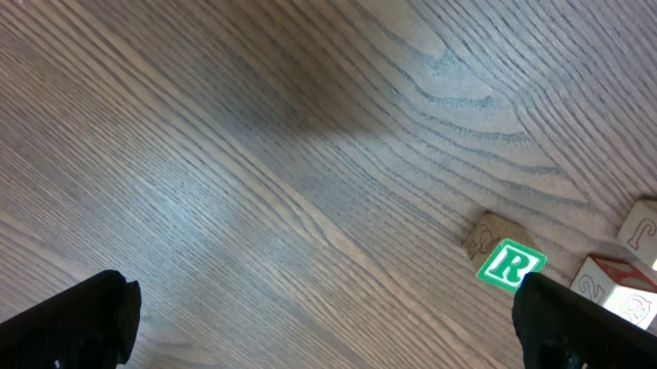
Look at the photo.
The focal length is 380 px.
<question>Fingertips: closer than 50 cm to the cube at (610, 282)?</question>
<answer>yes</answer>
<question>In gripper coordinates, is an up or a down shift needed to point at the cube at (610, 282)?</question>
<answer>down</answer>
